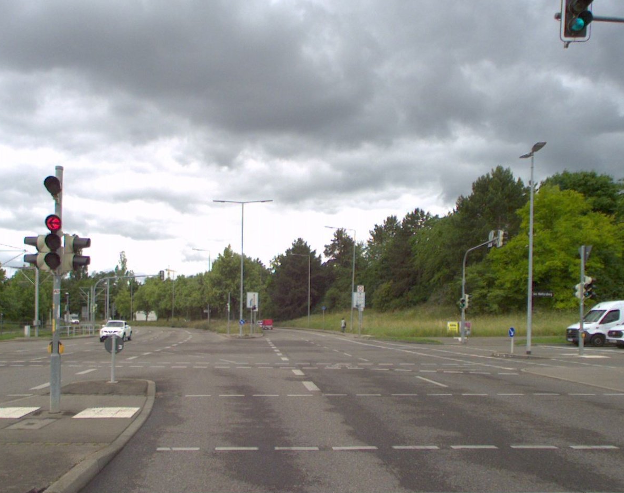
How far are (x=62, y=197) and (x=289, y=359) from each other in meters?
12.6

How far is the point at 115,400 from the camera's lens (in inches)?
339

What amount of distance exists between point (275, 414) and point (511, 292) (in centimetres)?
4580

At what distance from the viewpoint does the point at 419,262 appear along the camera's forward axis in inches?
2576

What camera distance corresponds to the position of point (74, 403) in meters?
8.18

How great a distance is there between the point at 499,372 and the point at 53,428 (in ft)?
38.9

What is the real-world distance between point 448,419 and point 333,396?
2593 mm

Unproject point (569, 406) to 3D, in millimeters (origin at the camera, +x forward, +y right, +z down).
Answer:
(8948, 4266, 2695)

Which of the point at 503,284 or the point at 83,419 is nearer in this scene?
the point at 83,419

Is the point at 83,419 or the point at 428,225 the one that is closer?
the point at 83,419

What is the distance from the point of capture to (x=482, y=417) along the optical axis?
7.88 meters

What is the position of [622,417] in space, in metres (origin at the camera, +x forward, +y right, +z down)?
(8.07, 4.60, 2.57)

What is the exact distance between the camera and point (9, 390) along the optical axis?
32.7ft

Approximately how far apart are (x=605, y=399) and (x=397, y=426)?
16.4 feet

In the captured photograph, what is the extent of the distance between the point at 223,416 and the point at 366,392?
358 cm

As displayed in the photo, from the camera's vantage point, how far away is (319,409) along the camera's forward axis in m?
8.30

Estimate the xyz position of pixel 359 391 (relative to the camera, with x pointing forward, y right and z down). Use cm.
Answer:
(1033, 93, 293)

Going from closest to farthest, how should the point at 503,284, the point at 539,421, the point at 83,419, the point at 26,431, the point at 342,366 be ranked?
the point at 26,431 < the point at 83,419 < the point at 539,421 < the point at 342,366 < the point at 503,284

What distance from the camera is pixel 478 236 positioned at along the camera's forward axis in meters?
55.0

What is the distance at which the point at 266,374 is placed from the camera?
13.5 meters

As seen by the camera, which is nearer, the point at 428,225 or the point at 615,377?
the point at 615,377

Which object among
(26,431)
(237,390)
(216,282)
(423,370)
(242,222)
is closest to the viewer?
(26,431)

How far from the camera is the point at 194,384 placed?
11050 millimetres
